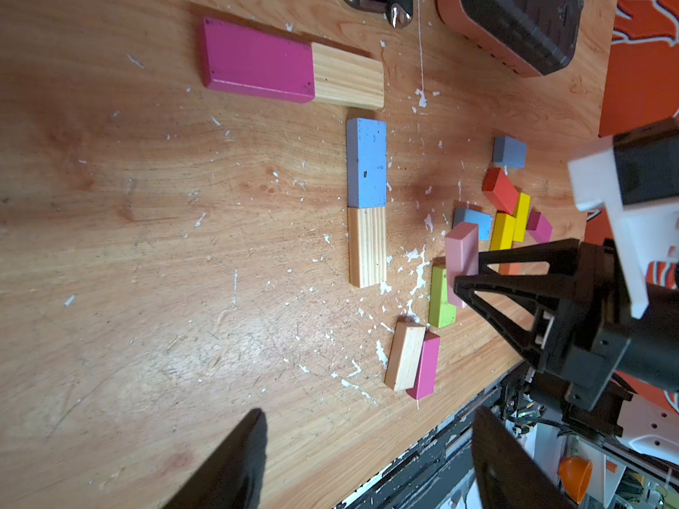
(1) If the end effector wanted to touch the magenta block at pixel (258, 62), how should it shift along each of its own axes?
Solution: 6.1 cm left / 10.3 cm up / 12.6 cm forward
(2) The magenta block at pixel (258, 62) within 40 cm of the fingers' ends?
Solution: yep
